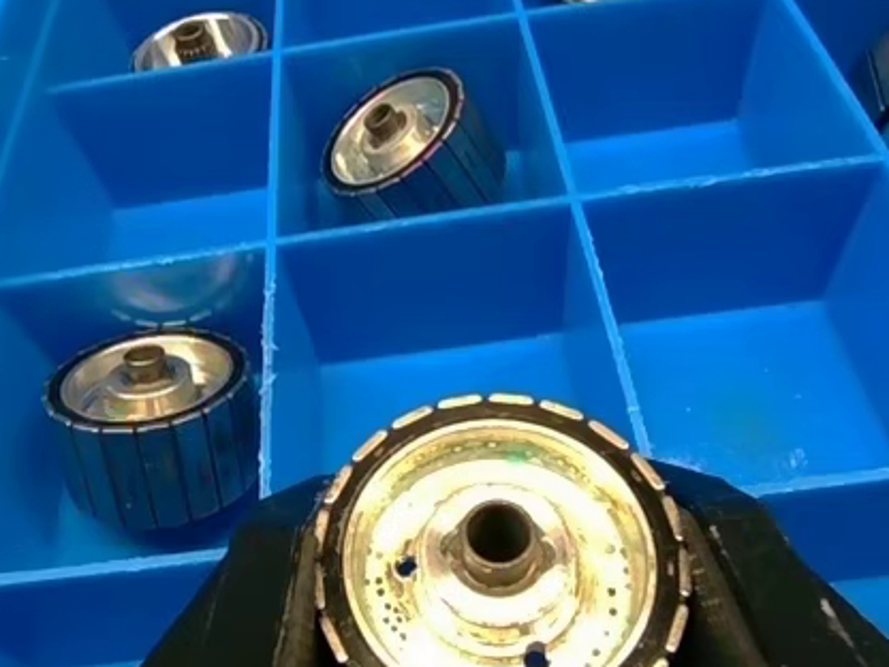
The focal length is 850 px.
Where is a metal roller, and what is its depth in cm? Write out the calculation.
Location: (154, 411)
Opposite edges: (133, 337), (185, 522)
Span in the image = sqrt((185 - 133)**2 + (522 - 337)**2) = 192 px
True span ~ 3.1 cm
Depth = focal length * true span / span in the image = 850 * 3.1 / 192 = 13.7 cm
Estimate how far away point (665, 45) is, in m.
0.17
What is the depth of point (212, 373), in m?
0.13
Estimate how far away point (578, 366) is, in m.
0.14
